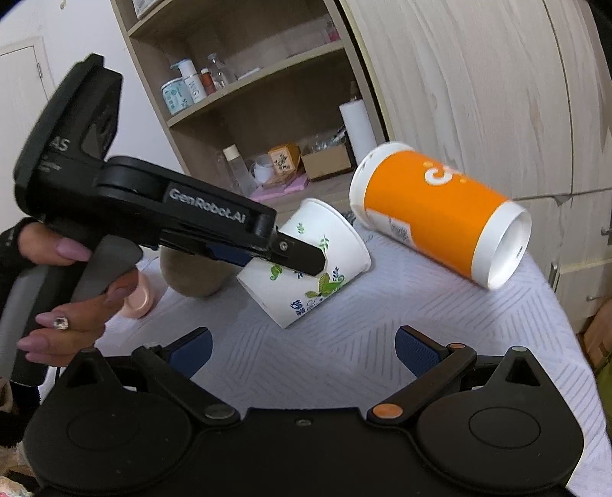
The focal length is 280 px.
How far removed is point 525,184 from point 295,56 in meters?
0.524

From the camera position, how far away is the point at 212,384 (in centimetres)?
18.7

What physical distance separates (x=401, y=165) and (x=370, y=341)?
0.444 ft

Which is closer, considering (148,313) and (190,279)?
(190,279)

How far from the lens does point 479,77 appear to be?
0.334 meters

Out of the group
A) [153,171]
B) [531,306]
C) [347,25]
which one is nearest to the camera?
[153,171]

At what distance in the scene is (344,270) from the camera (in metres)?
0.200

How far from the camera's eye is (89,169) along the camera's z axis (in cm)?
9.4

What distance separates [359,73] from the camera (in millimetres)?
448

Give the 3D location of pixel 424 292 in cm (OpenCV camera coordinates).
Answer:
(8.7, 2.0, 19.0)

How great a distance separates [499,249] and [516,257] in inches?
0.89

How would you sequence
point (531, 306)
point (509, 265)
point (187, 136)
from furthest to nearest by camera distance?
1. point (187, 136)
2. point (509, 265)
3. point (531, 306)

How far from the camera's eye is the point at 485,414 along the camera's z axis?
47mm

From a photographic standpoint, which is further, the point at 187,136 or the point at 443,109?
the point at 187,136

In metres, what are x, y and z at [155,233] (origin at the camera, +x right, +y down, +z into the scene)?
(-0.076, -0.016, 0.134)

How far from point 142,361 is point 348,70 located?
841mm

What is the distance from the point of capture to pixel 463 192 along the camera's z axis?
162 millimetres

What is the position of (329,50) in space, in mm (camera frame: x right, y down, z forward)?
(53, -413, 434)

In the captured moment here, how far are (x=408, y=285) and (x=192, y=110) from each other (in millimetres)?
634

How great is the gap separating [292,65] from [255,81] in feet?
0.298

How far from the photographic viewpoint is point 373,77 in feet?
1.336

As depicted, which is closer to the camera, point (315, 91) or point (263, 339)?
point (263, 339)

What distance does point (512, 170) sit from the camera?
1.354 ft
